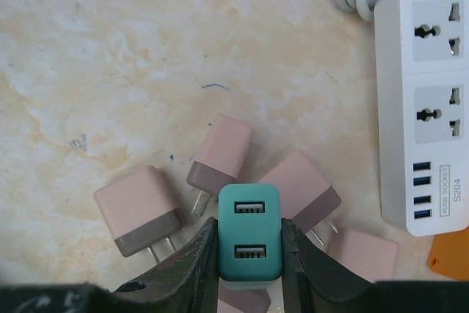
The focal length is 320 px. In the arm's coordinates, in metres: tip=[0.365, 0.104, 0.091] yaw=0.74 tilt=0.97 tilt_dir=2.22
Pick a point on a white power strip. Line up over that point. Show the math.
White power strip: pixel (425, 27)
Spot straight below the gripper: (255, 223)
Error right in the picture ≈ 0.103 m
Error up in the picture ≈ 0.116 m
Picture right, in the arm's axes = (cos(yaw), sin(yaw)) = (cos(0.74), sin(0.74)) = (0.738, 0.674)
Picture up, in the arm's axes = (-sin(yaw), cos(yaw)) = (-0.674, 0.738)
Move = error right × picture right + error up × picture up = 0.103 × (0.738, 0.674) + 0.116 × (-0.674, 0.738) = (-0.002, 0.155) m
Goal = tip + move = (0.365, 0.104) + (-0.002, 0.155) = (0.363, 0.259) m
Length of the move = √((-0.002)² + 0.155²) = 0.155 m
Lined up to begin with (within 0.02 m)? 0.155 ≥ 0.02, so no
